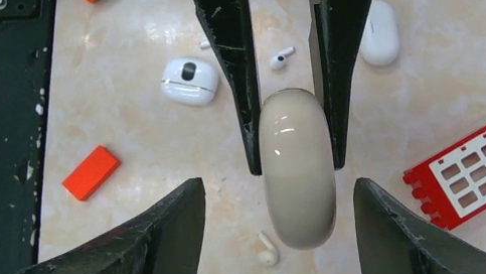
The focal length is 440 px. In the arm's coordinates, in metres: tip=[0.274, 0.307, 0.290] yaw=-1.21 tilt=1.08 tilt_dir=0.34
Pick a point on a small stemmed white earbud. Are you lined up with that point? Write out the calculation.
Small stemmed white earbud: at (268, 255)
Going straight down, the gripper lands at: (279, 189)
Gap right in the picture ~ -0.004 m
Gap up in the picture ~ -0.040 m
Picture right, in the arm's axes = (cos(yaw), sin(yaw)) = (cos(-1.21), sin(-1.21)) = (0.353, -0.936)
Picture up, in the arm's axes = (-sin(yaw), cos(yaw)) = (0.936, 0.353)
Move = gap right * picture right + gap up * picture up = -0.004 * (0.353, -0.936) + (-0.040) * (0.936, 0.353) = (-0.039, -0.010) m
New position = tip + move = (0.274, 0.307) + (-0.039, -0.010) = (0.235, 0.297) m
Distance to move = sqrt((-0.039)**2 + (-0.010)**2) = 0.040 m
Lined up (within 0.02 m)? 0.040 >= 0.02, so no
